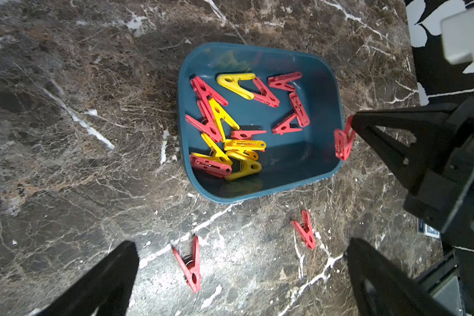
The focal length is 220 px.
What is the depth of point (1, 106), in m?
0.199
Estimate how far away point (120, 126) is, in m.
0.244
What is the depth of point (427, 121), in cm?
16.3
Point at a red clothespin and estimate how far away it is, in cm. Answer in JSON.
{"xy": [305, 231], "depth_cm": 34.5}
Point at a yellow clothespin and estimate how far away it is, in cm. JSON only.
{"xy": [226, 79], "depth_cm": 30.6}
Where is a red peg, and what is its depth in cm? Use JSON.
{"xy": [299, 110], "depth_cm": 35.2}
